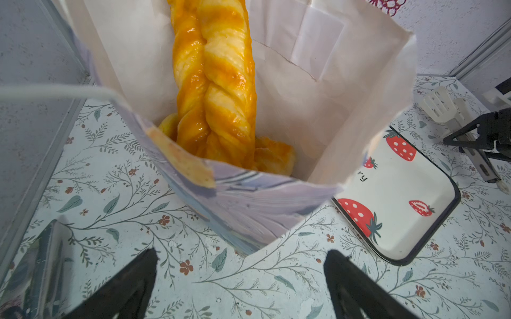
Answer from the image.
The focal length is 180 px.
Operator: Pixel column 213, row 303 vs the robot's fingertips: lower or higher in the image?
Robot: Lower
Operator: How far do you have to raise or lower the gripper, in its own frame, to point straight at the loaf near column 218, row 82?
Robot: 2.9in up
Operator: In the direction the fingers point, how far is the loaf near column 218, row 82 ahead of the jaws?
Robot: 3.5in
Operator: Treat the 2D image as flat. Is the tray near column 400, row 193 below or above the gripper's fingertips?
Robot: Above
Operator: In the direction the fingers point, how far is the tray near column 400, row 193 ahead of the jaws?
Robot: 8.6in
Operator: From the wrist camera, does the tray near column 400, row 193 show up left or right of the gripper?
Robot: Right
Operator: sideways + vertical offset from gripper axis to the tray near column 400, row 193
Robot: 12.4in right; 5.1in down
